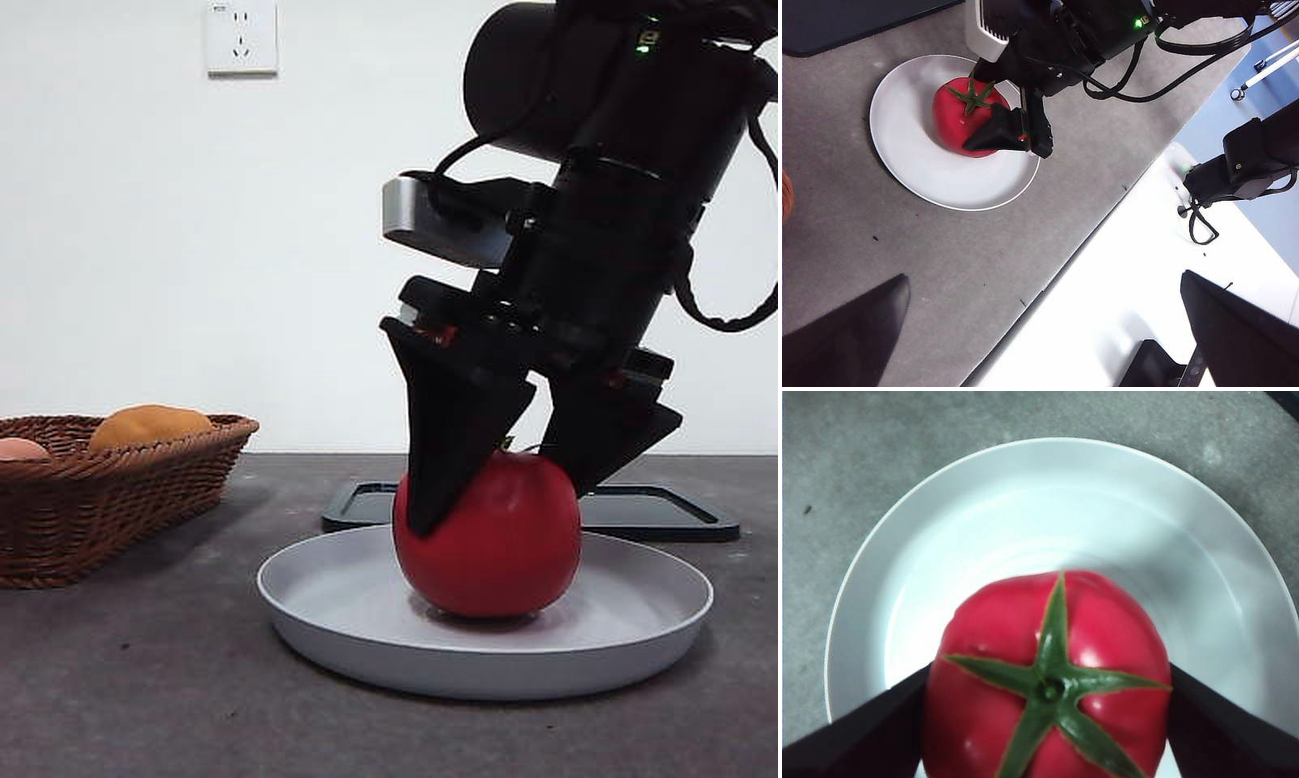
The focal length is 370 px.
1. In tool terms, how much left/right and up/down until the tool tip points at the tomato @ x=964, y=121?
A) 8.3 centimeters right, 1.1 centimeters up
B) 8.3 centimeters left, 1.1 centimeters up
B) 8.3 centimeters left, 1.1 centimeters up
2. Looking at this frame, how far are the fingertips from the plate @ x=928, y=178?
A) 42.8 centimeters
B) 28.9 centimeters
B) 28.9 centimeters
